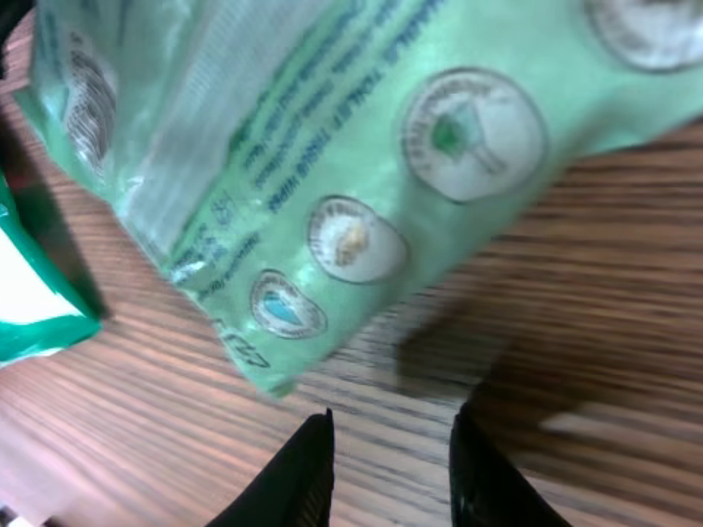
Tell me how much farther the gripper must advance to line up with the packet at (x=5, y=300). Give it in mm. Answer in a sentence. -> The along-axis distance from the fingertips to the packet at (x=5, y=300) works out to 73 mm.
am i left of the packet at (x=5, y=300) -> no
